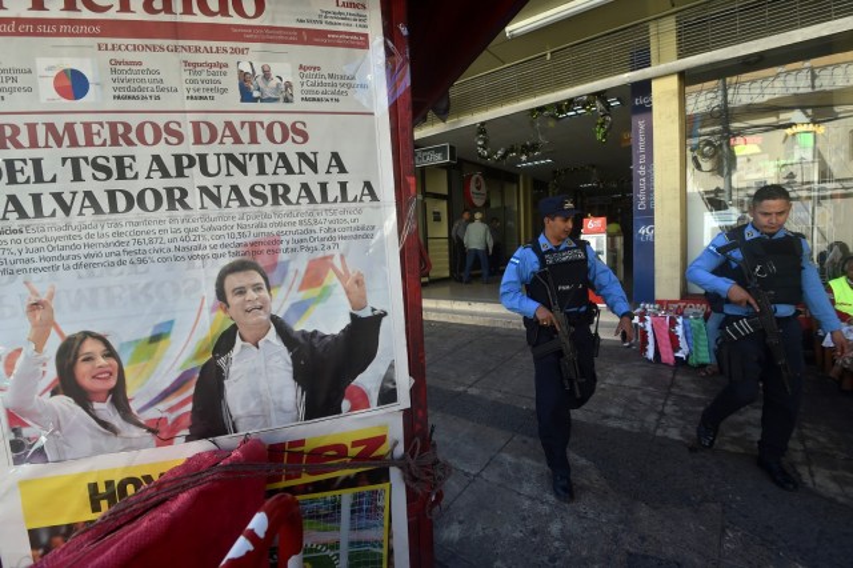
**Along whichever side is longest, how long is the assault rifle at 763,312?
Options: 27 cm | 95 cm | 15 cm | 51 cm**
95 cm

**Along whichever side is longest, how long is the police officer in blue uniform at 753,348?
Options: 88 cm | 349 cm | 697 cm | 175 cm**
175 cm

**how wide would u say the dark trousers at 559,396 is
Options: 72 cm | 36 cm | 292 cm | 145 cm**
36 cm

